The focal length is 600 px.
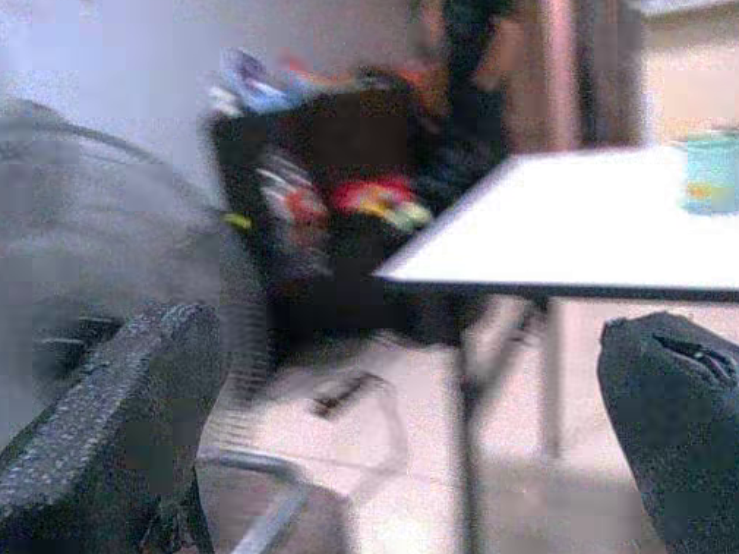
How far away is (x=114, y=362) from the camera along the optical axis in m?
0.073

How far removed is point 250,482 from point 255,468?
1.8 centimetres

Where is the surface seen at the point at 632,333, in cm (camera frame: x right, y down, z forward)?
(4.0, 0.9, 9.0)

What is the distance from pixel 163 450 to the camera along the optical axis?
0.245 ft

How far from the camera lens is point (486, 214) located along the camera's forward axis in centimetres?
85.9

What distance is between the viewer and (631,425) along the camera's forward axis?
0.291 ft

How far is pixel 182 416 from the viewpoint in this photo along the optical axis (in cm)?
8.1

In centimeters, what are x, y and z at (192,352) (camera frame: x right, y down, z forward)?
(-2.6, 1.1, 8.6)

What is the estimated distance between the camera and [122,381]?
6.9 centimetres

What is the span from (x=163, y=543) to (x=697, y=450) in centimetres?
6.7

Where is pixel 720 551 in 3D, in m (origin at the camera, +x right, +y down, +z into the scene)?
(0.041, 0.032, 0.069)

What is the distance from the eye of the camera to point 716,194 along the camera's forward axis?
2.197ft

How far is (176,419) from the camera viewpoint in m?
0.079

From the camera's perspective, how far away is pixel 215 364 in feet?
0.312

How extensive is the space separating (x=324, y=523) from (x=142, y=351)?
2.106 ft

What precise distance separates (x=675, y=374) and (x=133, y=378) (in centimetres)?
6.8

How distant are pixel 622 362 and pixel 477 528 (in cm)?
71.0

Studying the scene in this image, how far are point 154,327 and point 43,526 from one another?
0.102 ft
